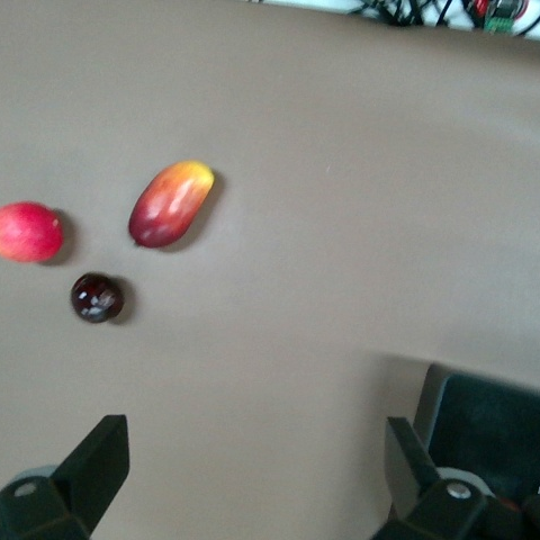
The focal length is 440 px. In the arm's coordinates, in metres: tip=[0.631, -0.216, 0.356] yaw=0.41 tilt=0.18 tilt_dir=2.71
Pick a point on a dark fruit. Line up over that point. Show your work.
Dark fruit: pixel (96, 295)
Spot straight below the gripper: (312, 339)
Error right in the image ≈ -0.246 m
Error up in the image ≈ 0.056 m
Image right, in the arm's axes = (cos(yaw), sin(yaw)) = (cos(0.41), sin(0.41)) = (0.917, 0.399)
Image up, in the arm's axes = (-sin(yaw), cos(yaw)) = (-0.399, 0.917)
Move = error right × image right + error up × image up = -0.246 × (0.917, 0.399) + 0.056 × (-0.399, 0.917) = (-0.248, -0.047) m
New position = tip + move = (0.631, -0.216) + (-0.248, -0.047) = (0.383, -0.263) m
Distance to move = √((-0.248)² + (-0.047)²) = 0.252 m
Lined up before the move (within 0.02 m)? 0.252 ≥ 0.02, so no
